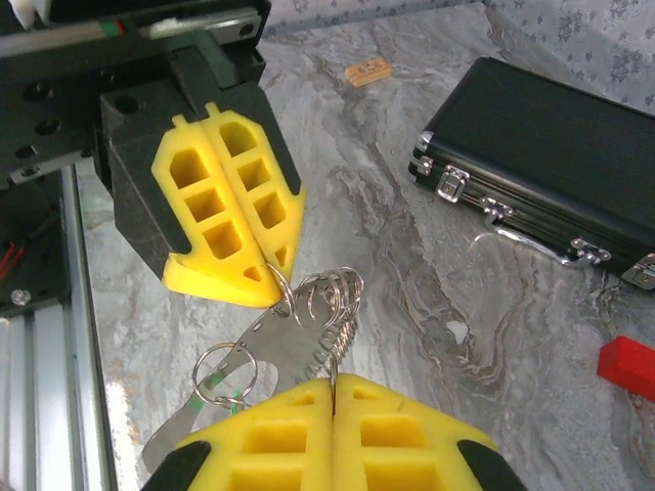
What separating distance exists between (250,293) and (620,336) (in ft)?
1.259

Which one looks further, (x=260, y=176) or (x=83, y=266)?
(x=83, y=266)

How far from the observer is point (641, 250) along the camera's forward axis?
0.352 m

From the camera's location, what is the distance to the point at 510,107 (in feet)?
1.441

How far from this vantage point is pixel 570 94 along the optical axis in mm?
462

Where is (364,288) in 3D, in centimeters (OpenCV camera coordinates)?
(3.4, 4.0, 37.6)

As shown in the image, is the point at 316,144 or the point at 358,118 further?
the point at 358,118

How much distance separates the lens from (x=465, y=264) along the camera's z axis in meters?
0.399

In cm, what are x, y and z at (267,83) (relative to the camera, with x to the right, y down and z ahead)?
(-8.5, -22.5, 55.0)

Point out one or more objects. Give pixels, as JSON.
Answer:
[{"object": "keyring", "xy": [330, 297]}]

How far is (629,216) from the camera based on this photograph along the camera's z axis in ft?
1.165

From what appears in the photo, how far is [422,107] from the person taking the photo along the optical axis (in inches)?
21.18

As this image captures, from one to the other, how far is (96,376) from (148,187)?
0.282m

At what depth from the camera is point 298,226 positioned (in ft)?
0.452

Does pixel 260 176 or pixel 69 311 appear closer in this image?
pixel 260 176

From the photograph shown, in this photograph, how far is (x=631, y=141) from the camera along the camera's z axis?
419 millimetres

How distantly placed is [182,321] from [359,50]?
0.483 meters

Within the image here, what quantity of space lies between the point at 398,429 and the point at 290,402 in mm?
21
